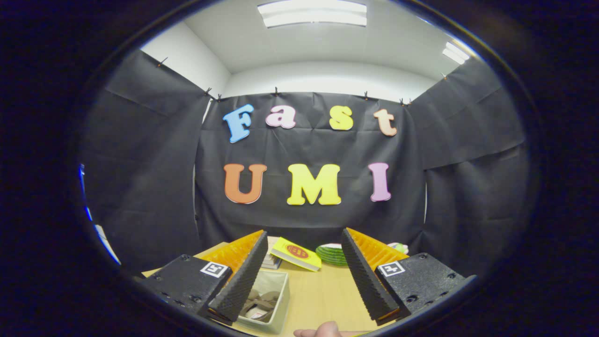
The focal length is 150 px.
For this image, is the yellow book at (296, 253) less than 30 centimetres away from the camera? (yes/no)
no
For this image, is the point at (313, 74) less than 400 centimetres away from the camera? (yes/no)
yes
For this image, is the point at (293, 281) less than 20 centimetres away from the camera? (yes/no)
no
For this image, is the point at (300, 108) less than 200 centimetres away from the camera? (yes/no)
yes
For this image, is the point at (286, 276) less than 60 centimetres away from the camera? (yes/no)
yes
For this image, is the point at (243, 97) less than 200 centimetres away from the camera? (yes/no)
yes
